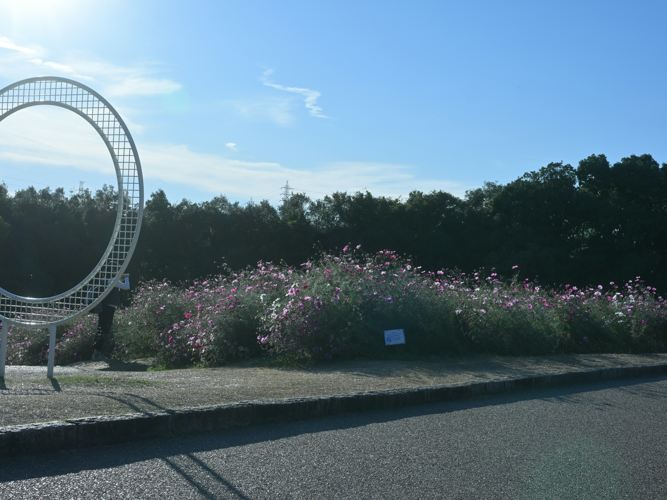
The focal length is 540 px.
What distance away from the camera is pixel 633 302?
1288 centimetres

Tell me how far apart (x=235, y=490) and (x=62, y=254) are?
29.5 metres

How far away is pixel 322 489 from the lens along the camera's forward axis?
308cm

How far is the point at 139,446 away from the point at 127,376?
3662 mm

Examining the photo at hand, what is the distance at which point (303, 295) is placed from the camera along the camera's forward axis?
894cm

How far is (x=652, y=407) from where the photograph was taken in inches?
232

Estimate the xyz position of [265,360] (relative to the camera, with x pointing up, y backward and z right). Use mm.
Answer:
(-1764, -8505, -1085)

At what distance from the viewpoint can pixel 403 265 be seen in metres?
11.6

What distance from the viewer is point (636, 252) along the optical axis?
107 feet

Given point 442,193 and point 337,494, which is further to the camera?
point 442,193

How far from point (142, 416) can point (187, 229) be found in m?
32.3

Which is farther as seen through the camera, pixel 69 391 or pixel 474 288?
pixel 474 288

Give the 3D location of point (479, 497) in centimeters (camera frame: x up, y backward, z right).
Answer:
(-141, -305, 83)

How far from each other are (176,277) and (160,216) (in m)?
4.71

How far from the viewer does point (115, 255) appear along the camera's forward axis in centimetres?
615

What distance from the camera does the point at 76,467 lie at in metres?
3.28

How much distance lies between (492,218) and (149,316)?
29804 mm

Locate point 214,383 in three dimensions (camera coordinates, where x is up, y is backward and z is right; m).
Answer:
(-1.51, -6.03, -1.35)

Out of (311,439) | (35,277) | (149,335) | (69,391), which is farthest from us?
(35,277)

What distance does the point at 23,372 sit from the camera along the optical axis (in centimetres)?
724

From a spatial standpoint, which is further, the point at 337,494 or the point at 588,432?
the point at 588,432

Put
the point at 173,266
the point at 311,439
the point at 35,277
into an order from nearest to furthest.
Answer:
the point at 311,439 < the point at 35,277 < the point at 173,266

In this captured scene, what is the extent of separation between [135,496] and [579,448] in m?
3.23
